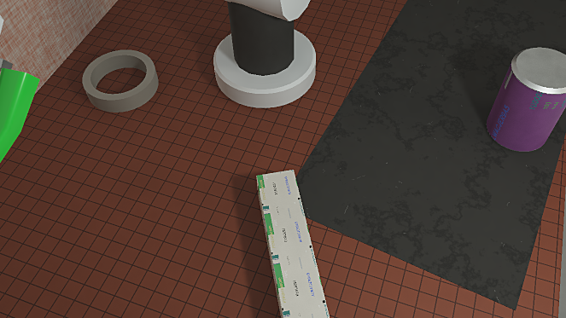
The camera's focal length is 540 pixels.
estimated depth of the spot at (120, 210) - 62.7 cm
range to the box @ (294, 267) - 53.6 cm
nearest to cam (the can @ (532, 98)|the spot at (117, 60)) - the can @ (532, 98)
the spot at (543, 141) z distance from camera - 65.2 cm
